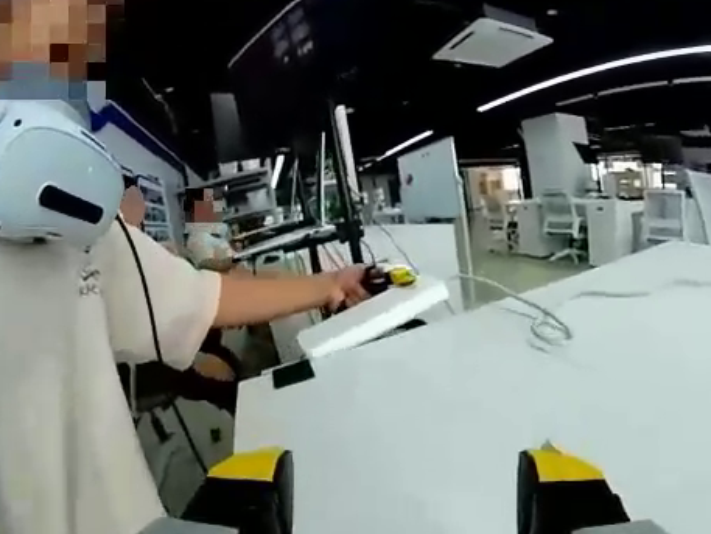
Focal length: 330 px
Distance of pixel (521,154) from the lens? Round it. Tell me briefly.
Pixel (521,154) sits about 5.1 m away.
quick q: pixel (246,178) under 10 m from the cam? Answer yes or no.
yes
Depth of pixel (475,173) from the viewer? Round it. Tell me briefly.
5.2 m, roughly.
